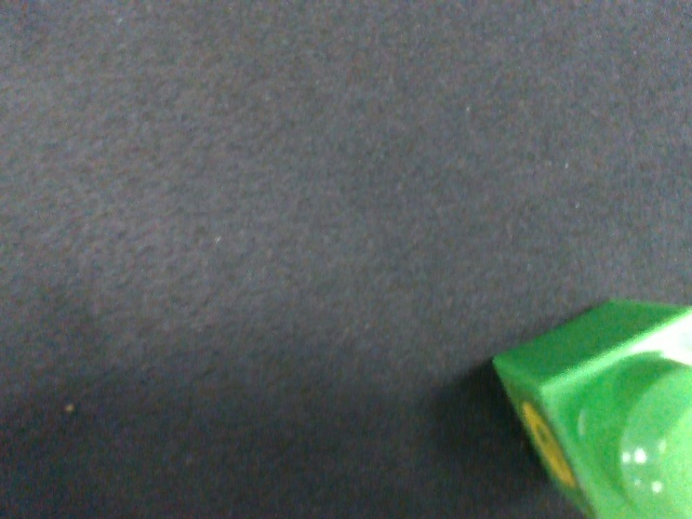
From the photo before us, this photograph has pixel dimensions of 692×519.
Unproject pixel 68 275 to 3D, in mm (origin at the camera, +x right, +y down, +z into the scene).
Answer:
(-64, 3, 153)

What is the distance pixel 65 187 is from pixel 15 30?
3.8cm

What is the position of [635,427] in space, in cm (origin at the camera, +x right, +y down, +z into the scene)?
(4.4, 2.6, 10.2)

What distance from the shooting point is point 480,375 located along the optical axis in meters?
0.152

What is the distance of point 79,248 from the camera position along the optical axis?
0.502 ft

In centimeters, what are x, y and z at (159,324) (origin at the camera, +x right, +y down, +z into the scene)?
(-4.3, 1.5, 15.2)

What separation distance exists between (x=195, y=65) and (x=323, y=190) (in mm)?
41

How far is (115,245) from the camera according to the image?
0.501ft

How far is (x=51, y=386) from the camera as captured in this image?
0.501 ft

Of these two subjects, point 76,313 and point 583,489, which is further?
point 76,313

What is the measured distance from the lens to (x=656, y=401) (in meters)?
0.100

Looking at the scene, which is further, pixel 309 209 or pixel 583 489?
pixel 309 209

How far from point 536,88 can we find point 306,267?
67 mm

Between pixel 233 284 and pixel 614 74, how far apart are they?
100mm

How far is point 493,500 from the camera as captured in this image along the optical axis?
0.152 m

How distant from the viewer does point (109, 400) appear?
152 mm

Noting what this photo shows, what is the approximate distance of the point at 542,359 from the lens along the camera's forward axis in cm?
13.2

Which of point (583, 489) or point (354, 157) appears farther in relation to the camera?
point (354, 157)

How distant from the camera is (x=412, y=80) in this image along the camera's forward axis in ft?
0.501

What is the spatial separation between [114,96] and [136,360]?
61mm
